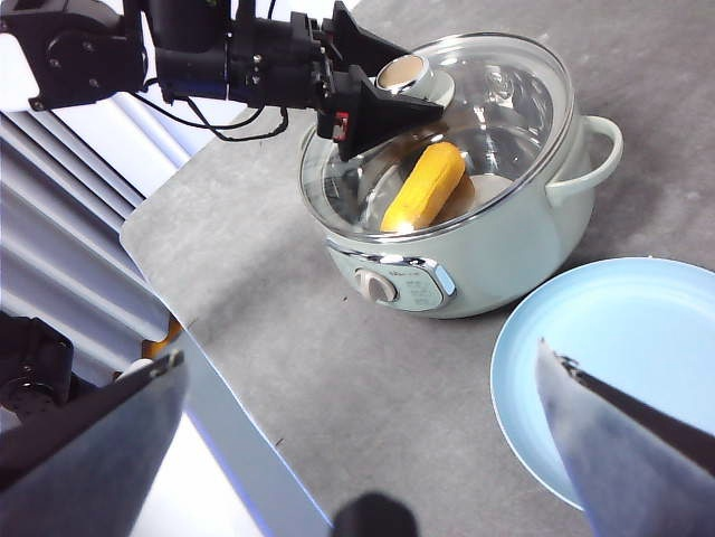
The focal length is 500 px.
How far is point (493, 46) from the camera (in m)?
0.444
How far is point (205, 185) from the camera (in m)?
0.782
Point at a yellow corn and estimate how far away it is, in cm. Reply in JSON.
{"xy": [425, 185], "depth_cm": 46.3}
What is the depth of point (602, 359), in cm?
38.7
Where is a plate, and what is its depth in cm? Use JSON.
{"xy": [626, 370], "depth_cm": 37.5}
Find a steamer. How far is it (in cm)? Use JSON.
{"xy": [469, 239], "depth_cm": 36.1}
